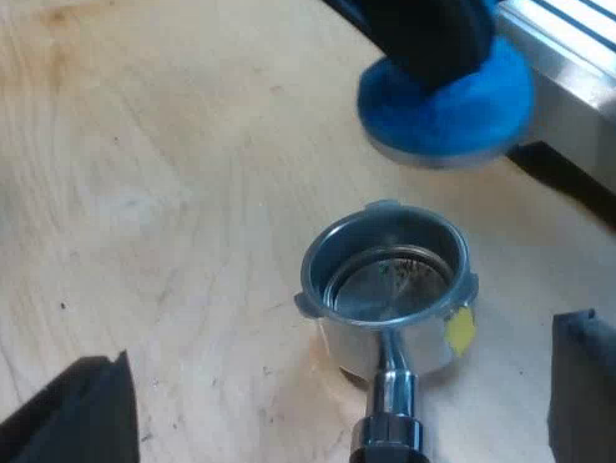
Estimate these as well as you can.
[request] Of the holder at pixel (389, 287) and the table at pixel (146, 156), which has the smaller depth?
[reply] the holder
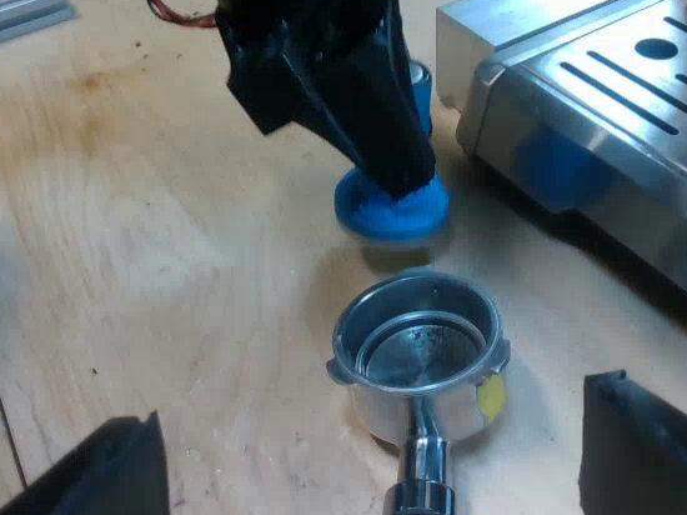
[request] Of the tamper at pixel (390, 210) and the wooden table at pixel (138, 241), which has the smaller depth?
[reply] the tamper
